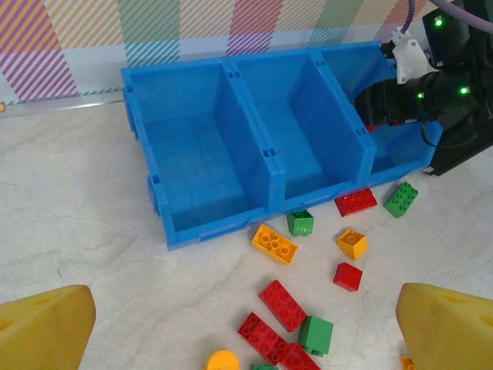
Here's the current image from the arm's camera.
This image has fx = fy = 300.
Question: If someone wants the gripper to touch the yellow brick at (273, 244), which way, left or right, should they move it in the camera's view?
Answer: Right

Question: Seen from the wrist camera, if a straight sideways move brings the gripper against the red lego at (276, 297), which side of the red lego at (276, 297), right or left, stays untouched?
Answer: Right

